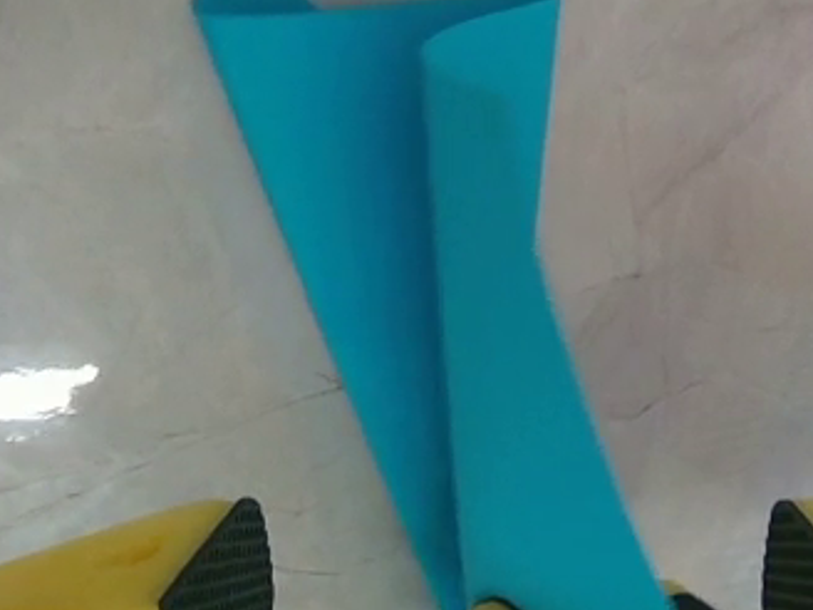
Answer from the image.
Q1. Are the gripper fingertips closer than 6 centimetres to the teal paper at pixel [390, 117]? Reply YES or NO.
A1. NO

